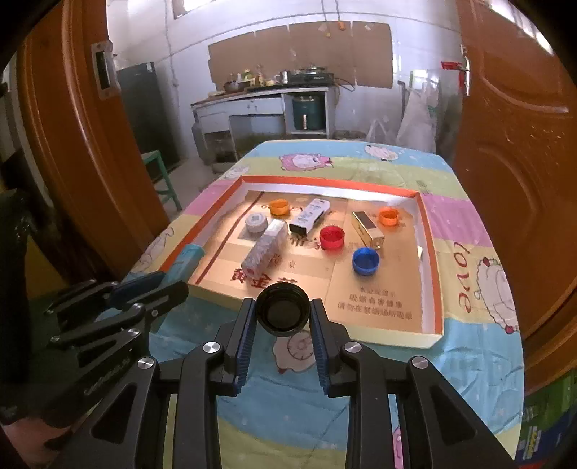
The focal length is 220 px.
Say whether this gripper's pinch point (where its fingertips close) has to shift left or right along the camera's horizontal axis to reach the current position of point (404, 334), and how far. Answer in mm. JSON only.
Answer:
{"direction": "right", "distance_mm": 95}

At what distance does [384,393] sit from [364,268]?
18.0 centimetres

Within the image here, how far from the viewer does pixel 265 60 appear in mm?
1557

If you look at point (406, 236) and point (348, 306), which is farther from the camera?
point (406, 236)

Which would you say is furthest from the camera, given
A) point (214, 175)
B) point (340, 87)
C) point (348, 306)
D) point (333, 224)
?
point (214, 175)

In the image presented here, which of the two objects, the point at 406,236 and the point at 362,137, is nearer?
the point at 406,236

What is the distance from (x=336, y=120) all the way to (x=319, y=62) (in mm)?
595

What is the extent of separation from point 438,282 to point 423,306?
0.032 metres

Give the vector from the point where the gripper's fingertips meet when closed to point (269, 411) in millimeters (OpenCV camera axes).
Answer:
(-13, 97, 17)

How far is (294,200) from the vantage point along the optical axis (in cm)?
35.2

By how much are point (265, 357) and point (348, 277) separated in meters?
0.119

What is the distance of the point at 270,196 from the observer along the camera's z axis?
0.370 m

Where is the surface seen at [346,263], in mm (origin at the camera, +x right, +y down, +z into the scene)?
(70, 18, 246)

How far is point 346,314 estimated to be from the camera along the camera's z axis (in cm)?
20.2

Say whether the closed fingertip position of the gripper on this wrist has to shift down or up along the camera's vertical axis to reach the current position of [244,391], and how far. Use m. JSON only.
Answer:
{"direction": "down", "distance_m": 0.087}

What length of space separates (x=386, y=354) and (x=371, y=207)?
22.0cm

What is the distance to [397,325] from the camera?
0.605 ft

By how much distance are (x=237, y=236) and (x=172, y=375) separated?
248 mm

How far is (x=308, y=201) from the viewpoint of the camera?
13.59 inches

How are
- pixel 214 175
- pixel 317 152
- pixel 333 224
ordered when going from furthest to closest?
pixel 214 175 > pixel 317 152 > pixel 333 224

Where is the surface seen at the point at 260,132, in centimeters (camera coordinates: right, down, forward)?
(-22.6, -107.5, 189.8)

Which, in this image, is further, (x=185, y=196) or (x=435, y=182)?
(x=185, y=196)

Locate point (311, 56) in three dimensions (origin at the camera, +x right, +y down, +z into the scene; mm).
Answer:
(242, -1692, 1432)

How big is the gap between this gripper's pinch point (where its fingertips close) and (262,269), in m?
0.122

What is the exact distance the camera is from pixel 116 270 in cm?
27.3

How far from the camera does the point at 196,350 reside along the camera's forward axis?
0.237 feet

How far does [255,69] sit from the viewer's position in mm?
1647
